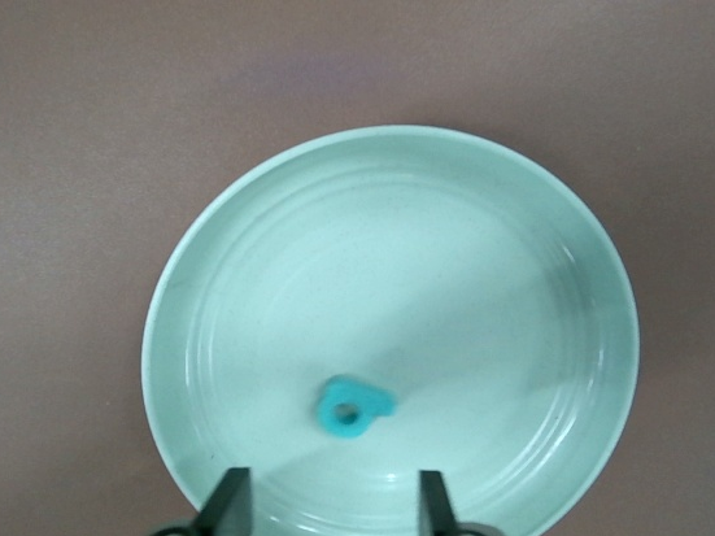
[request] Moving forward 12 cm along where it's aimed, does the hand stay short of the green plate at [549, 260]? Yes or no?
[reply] no
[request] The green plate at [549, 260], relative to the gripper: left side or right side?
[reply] Pretty sure it's right.
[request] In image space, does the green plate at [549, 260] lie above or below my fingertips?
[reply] In the frame, the green plate at [549, 260] is above the fingertips.
